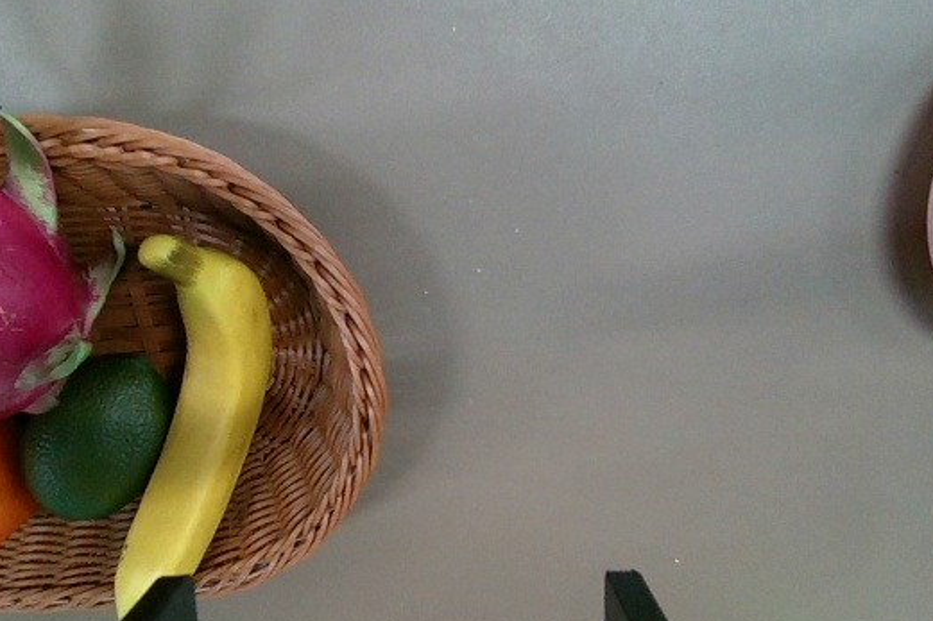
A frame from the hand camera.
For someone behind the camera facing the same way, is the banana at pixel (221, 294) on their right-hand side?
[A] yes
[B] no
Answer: B
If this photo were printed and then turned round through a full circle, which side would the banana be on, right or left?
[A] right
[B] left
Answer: B
